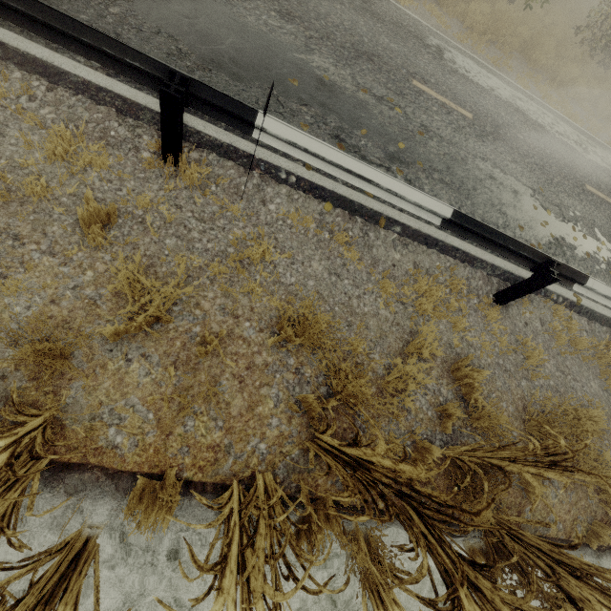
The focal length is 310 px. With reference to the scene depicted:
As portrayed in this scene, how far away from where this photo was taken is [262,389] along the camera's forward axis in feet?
9.75

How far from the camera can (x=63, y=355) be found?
95.7 inches

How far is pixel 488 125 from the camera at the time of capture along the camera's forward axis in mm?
6664

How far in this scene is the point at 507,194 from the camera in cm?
584

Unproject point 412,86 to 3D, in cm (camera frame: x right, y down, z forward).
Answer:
(213, -434, 605)

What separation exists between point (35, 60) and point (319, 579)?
20.1ft

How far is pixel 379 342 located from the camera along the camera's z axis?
370 centimetres

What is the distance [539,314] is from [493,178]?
8.94ft

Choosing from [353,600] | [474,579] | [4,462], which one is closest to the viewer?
[4,462]

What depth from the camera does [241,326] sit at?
10.3 ft

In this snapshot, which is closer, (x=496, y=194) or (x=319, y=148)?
(x=319, y=148)

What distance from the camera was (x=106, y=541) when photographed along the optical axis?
247cm

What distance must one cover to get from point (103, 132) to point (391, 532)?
535cm

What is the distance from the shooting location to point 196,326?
297cm

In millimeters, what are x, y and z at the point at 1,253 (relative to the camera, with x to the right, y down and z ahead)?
(-2591, -443, 2604)

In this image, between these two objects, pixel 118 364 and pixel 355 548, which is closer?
pixel 118 364

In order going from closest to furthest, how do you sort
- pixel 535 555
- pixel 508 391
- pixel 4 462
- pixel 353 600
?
pixel 4 462 < pixel 535 555 < pixel 353 600 < pixel 508 391

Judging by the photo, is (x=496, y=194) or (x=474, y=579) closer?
(x=474, y=579)

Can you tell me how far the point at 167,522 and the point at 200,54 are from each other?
213 inches

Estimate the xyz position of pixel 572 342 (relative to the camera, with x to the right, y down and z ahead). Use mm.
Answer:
(4476, 617, 5125)

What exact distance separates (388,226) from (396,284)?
3.01 ft

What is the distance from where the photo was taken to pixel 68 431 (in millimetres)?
2395

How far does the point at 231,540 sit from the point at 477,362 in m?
3.65
